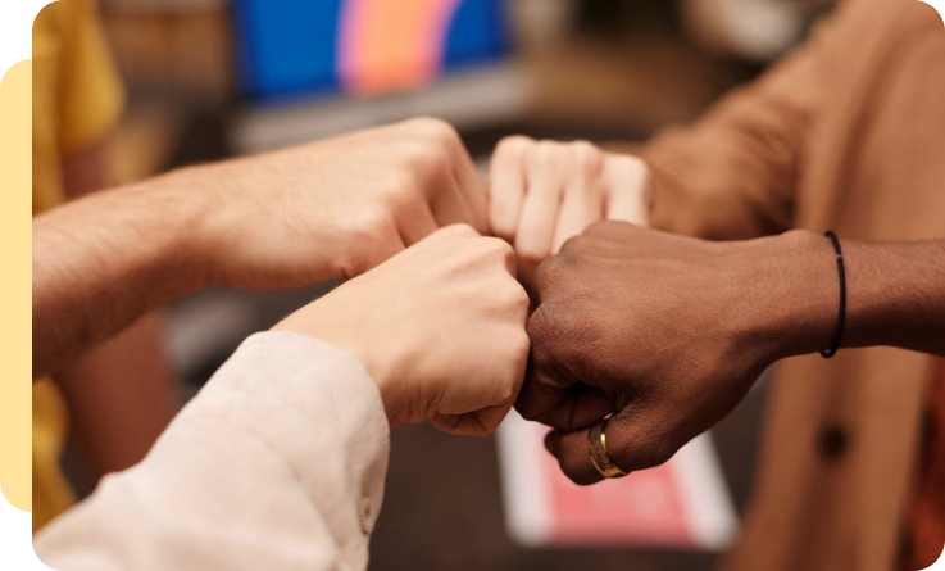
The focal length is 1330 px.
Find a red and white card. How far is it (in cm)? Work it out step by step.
Location: (614, 503)
Opposite edges: (504, 485), (735, 516)
Size in the image = sqrt((735 - 504)^2 + (516 - 485)^2) = 233 px
Actual size ≈ 16.5 cm
Depth = focal length * actual size / size in the image = 1330 * 16.5 / 233 = 94.2 cm
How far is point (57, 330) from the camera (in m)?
0.62
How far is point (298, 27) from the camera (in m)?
1.18
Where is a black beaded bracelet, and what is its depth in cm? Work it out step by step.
Location: (841, 298)
Opposite edges: (836, 235), (836, 353)
Size in the image = 353 - 235 = 118 px
Actual size ≈ 4.8 cm
Depth = focal length * actual size / size in the image = 1330 * 4.8 / 118 = 54.1 cm
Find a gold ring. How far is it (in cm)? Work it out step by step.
Location: (602, 452)
Opposite edges: (594, 425), (610, 477)
Size in the image = sqrt((610 - 594)^2 + (477 - 425)^2) = 54 px
Actual size ≈ 2.3 cm
Depth = focal length * actual size / size in the image = 1330 * 2.3 / 54 = 56.6 cm
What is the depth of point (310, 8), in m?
1.17
